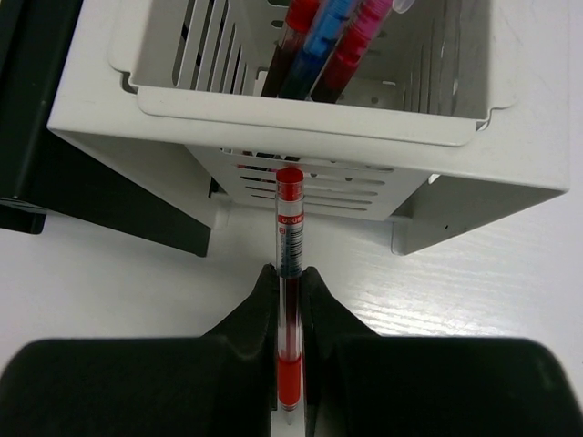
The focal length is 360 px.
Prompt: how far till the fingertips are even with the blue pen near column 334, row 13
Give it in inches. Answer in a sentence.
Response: Depth-wise, along the approach, the blue pen near column 334, row 13 lies in front of the fingers by 0.8 in.

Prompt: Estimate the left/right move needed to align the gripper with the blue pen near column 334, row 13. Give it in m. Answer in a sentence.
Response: To be in line with the blue pen near column 334, row 13, the fingertips should slide 0.013 m to the right.

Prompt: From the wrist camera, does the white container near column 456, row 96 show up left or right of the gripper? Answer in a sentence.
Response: To bring the tool in line with the white container near column 456, row 96, nudge it right.

